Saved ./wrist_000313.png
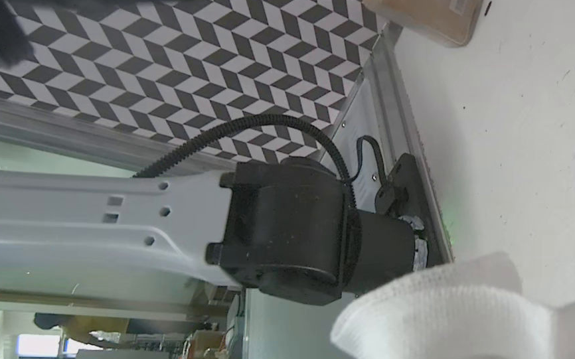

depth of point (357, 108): 556 mm
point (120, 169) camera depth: 675 mm
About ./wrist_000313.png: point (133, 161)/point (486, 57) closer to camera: point (486, 57)
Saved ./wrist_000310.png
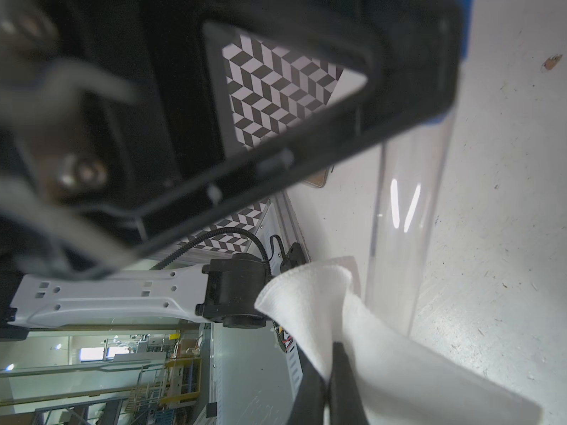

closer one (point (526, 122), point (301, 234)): point (526, 122)
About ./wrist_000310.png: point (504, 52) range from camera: 191 mm
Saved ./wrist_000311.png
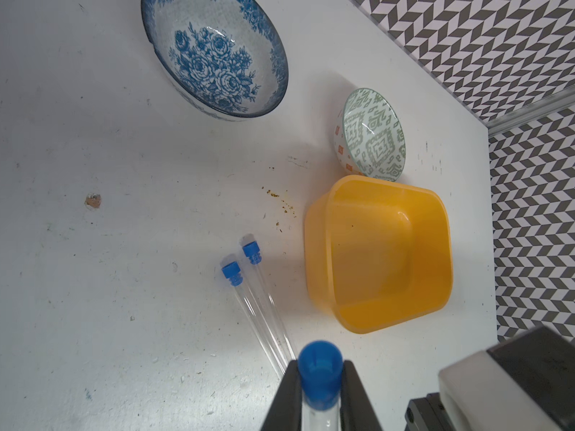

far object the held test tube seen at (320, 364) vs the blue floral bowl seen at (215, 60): the blue floral bowl
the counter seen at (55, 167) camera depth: 204 mm
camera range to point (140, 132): 236 mm
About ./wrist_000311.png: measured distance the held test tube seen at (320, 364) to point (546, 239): 783 mm
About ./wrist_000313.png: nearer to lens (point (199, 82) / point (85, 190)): point (85, 190)
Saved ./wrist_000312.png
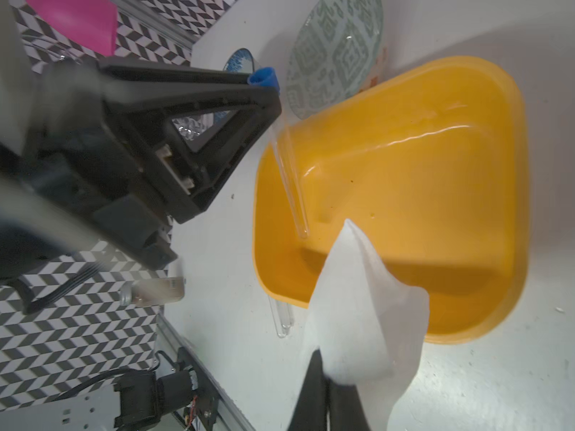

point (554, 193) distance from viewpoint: 139 mm
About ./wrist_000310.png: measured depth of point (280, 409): 65 mm
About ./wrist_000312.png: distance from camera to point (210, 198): 160 mm
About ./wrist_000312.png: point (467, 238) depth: 170 mm
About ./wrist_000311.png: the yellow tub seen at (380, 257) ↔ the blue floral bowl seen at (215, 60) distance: 327 mm
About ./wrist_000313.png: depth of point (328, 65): 586 mm
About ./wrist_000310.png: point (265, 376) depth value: 415 mm
